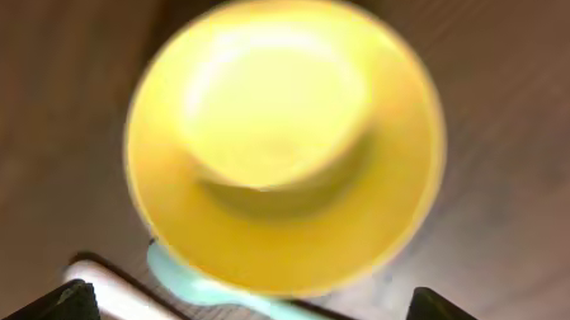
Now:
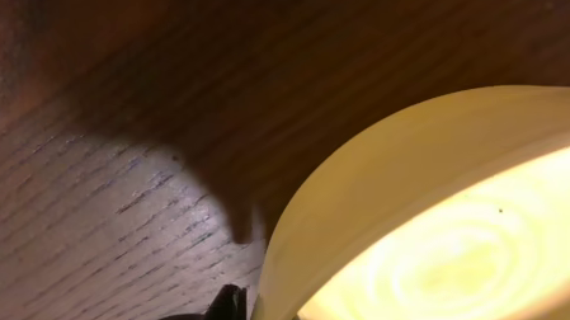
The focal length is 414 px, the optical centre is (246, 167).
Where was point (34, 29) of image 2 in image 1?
[77, 83]
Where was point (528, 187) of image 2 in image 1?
[322, 123]
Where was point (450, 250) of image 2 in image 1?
[295, 166]
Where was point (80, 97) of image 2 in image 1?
[98, 111]
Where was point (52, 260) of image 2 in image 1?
[92, 204]
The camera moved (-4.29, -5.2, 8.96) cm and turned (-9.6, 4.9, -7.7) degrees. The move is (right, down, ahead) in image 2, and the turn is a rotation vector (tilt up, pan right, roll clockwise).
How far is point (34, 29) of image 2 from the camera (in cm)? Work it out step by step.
Same point in image 1: (77, 83)
Lens distortion: small
Corrected for the turn = (77, 83) rotated by (9.6, -4.9, 7.7) degrees = (42, -25)
Disparity in y = -25 - 29 = -54 px
Pixels from centre = -25 - 167 = -192 px
Depth = (focal length × move down - pixels from centre × move ahead) / disparity = (414 × (-5.2) - (-192) × 8.96) / (-54) = (-2152.8 - (-1720.32)) / (-54) = -432.48 / (-54) = 8.0 cm
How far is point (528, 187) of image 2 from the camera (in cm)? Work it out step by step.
Same point in image 1: (322, 123)
Lens distortion: small
Corrected for the turn = (322, 123) rotated by (9.6, -4.9, 7.7) degrees = (298, 61)
Disparity in x = 298 - 528 = -230 px
Pixels from centre = 298 - 246 = 52 px
Depth = (focal length × move right - pixels from centre × move ahead) / disparity = (414 × (-4.29) - 52 × 8.96) / (-230) = (-1776.06 - 465.92) / (-230) = -2241.98 / (-230) = 9.7 cm
